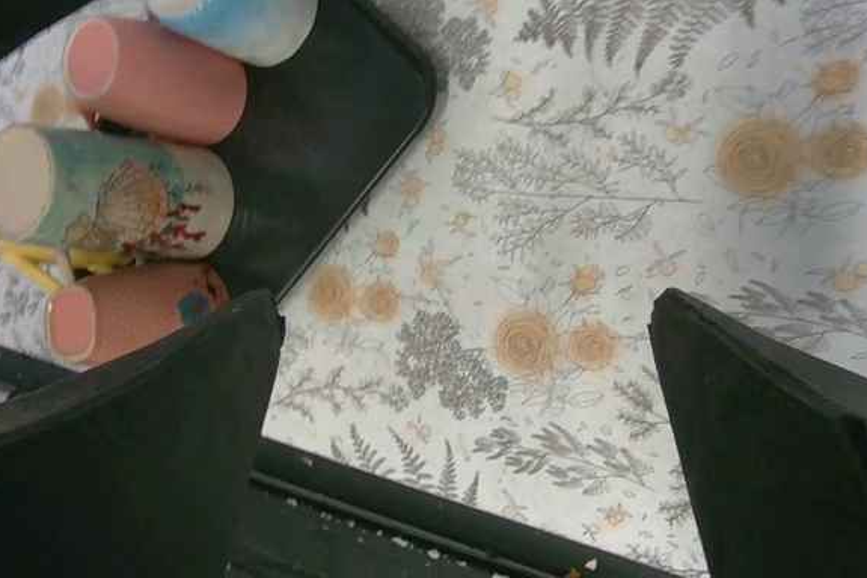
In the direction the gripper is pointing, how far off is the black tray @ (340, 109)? Estimated 281 millimetres.
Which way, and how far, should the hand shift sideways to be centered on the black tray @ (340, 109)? It comes to 91 millimetres to the left.
